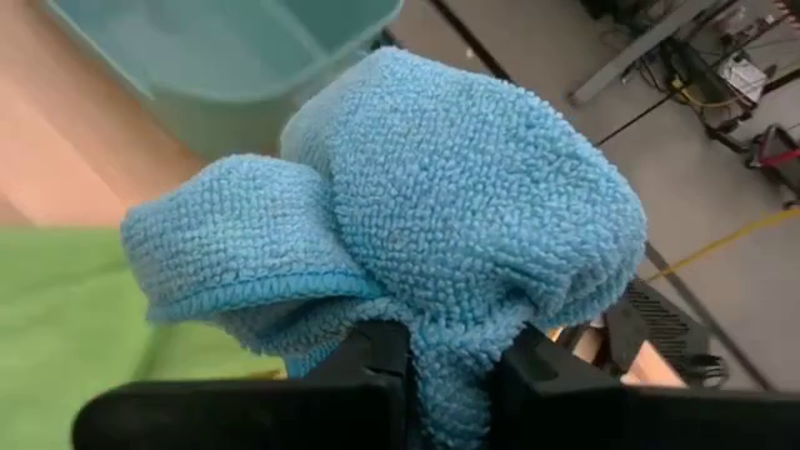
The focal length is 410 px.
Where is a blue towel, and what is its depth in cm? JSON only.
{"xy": [445, 219], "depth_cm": 8.2}
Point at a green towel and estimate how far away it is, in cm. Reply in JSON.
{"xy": [81, 345], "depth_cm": 22.2}
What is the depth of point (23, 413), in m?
0.20
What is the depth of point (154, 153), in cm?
28.9
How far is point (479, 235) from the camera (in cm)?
8.0
